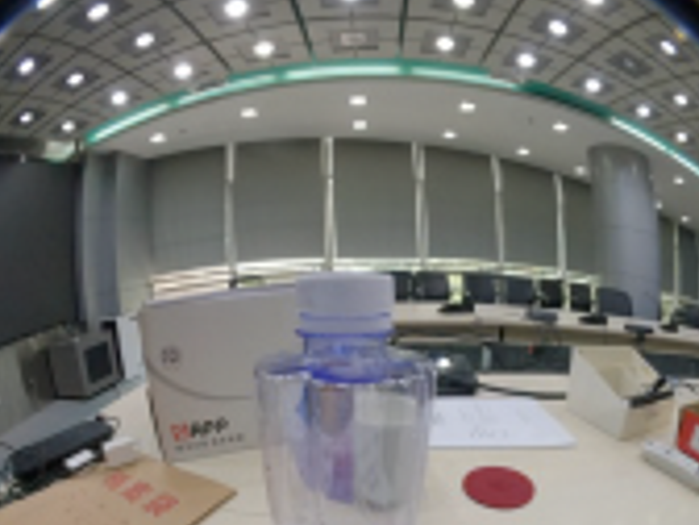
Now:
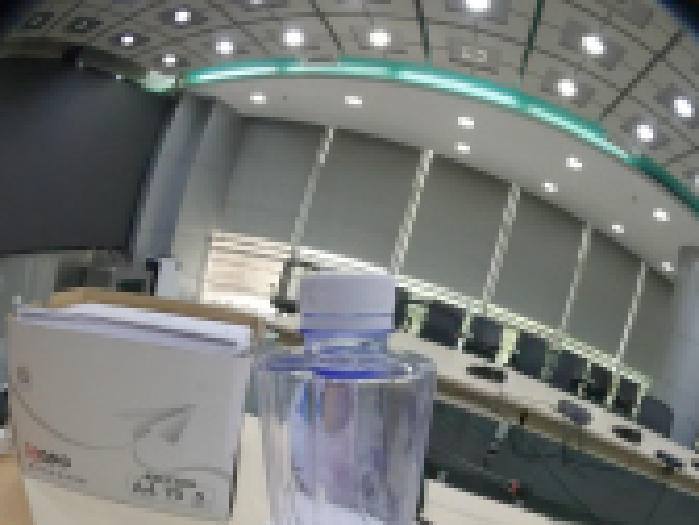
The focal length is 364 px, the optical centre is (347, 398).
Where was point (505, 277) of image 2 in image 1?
[433, 229]
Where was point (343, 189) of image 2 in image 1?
[260, 198]
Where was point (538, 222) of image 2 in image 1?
[447, 169]
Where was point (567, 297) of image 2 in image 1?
[496, 228]
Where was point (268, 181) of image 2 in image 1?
[187, 213]
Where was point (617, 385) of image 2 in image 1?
[569, 292]
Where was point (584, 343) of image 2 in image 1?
[525, 264]
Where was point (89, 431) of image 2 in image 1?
[248, 381]
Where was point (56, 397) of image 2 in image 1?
[212, 363]
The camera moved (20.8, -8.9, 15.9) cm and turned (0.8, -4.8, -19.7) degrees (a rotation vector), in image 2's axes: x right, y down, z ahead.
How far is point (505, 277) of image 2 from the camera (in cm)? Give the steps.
Match in image 1: (433, 229)
Lens distortion: too large to triangulate
Depth ≈ 465.3 cm
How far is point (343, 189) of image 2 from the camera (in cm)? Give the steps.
Match in image 1: (260, 198)
Lens distortion: too large to triangulate
Depth ≈ 440.0 cm
